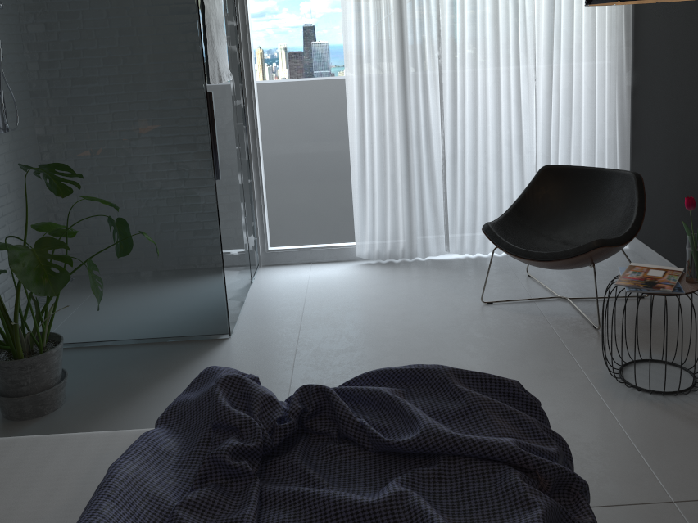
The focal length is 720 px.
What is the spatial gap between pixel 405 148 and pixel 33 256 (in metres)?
2.58

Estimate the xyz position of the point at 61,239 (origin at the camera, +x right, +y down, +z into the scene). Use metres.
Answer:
(-1.45, -0.11, 3.69)

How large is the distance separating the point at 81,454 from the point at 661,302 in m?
3.07

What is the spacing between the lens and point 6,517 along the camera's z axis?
1.79m

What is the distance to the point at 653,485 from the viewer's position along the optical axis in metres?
2.44

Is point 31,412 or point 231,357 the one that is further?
point 231,357

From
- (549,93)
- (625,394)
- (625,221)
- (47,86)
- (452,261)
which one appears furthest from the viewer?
(452,261)

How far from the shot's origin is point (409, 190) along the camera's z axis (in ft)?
15.5

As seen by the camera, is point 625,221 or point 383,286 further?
point 383,286

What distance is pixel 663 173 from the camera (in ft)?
13.8

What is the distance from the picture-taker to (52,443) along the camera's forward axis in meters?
2.10

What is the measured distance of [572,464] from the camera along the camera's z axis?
72.4 inches

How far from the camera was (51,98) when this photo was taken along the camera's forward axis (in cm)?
348

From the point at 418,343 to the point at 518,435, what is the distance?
1.89m

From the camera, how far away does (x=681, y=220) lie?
4.03 meters

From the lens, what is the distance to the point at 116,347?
3.82 m

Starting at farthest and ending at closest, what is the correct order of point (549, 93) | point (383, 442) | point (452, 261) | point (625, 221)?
point (452, 261) > point (549, 93) > point (625, 221) > point (383, 442)

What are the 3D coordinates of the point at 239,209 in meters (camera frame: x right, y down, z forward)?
(-0.65, -0.31, 4.30)

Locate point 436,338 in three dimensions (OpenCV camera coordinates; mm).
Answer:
(437, 381, 3668)

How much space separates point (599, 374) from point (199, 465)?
2.07 meters

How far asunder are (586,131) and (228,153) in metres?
2.34

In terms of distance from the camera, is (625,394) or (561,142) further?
(561,142)

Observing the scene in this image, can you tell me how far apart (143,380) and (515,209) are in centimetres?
222
